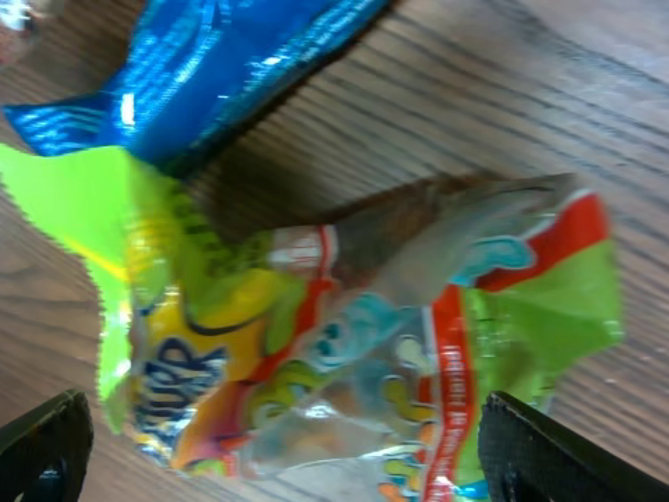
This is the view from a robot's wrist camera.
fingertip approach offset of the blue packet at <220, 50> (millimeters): 49
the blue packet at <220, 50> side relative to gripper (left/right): left
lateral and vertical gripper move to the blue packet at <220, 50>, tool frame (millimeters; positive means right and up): -15, 69
